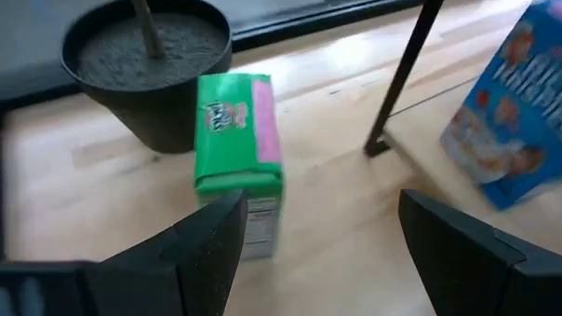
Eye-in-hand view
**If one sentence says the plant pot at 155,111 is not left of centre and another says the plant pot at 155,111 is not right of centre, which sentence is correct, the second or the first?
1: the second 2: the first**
1

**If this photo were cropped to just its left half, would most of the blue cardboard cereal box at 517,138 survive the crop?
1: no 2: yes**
1

